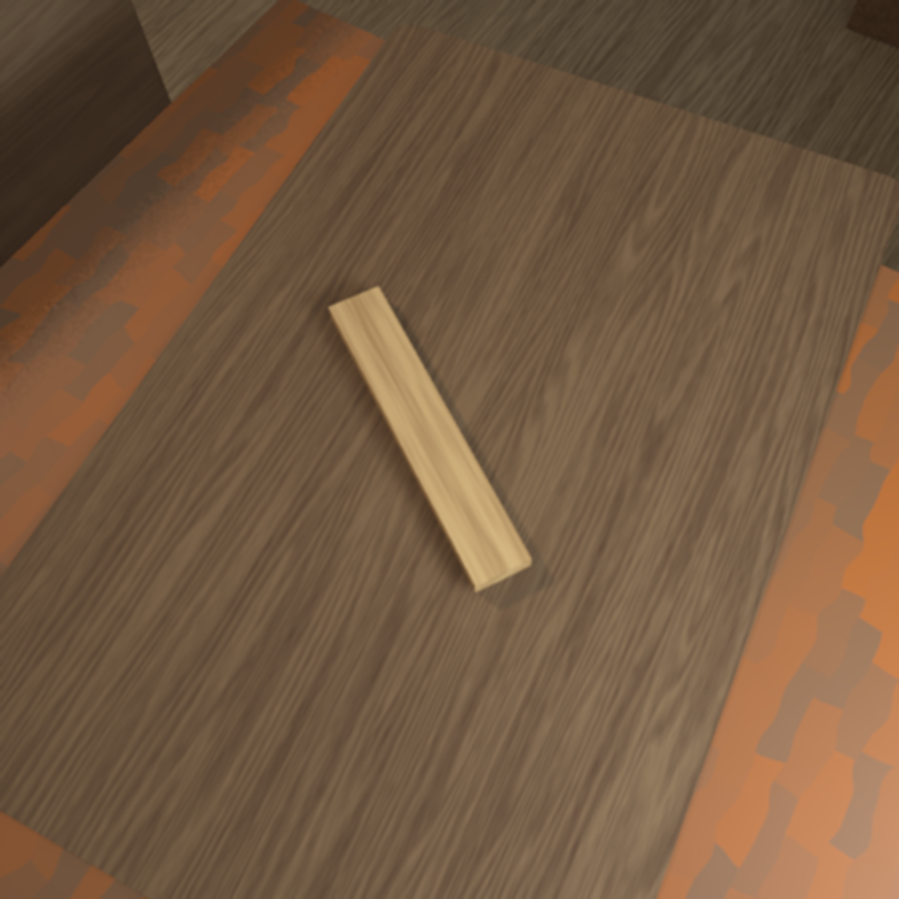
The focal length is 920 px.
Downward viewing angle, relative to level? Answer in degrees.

64

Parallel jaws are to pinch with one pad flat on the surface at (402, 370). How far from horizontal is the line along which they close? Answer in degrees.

90

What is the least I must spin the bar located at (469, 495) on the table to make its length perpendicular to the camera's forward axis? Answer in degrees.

64

